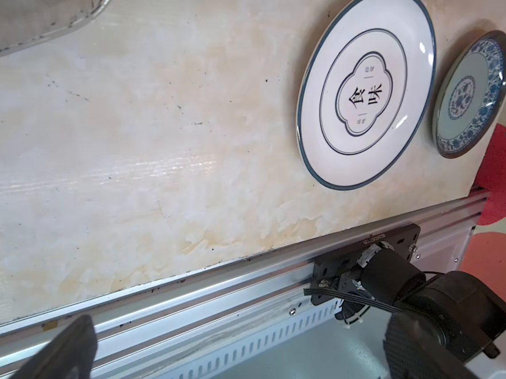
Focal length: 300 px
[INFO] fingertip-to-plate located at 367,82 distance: 27.0cm
